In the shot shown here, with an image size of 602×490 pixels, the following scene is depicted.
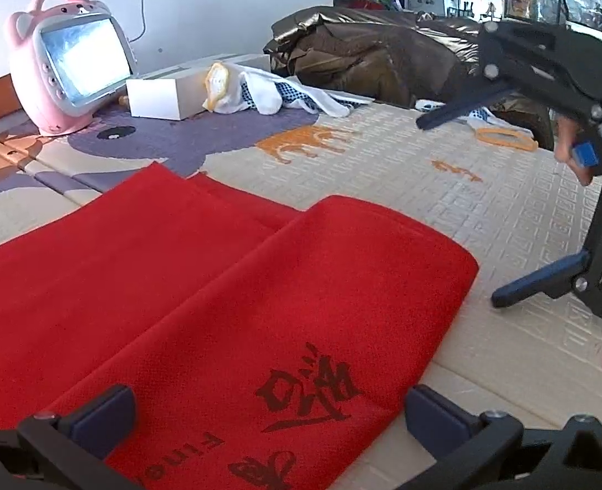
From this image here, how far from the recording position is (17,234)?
0.262 m

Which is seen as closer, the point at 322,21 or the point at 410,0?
the point at 322,21

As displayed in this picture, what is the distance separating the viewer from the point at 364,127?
0.432 meters

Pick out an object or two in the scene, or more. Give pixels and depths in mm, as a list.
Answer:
- shopping bag (218, 298): 178 mm
- play mat (524, 385): 156 mm
- pink toy screen (69, 58): 461 mm
- white box (163, 97): 460 mm
- brown jacket (373, 54): 708 mm

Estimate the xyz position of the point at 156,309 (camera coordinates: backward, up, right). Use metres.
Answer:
(-0.179, -0.029, -0.066)

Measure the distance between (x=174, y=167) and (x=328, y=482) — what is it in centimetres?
29.4

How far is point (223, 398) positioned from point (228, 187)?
187 millimetres

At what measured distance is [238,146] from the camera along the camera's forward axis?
0.384 metres

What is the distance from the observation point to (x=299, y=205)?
11.08 inches

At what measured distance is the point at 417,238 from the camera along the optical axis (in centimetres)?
21.0

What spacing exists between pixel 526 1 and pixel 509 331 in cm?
292.6

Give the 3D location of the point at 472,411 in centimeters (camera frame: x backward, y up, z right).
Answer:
(-14.6, -6.5, 7.0)

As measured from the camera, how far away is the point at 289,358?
15.9 cm

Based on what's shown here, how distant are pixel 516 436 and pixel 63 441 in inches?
4.08

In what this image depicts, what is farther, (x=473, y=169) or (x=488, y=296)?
(x=473, y=169)

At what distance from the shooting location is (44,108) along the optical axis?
1.401 feet

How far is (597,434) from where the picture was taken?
7.0 cm

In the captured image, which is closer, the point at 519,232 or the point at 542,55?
the point at 542,55
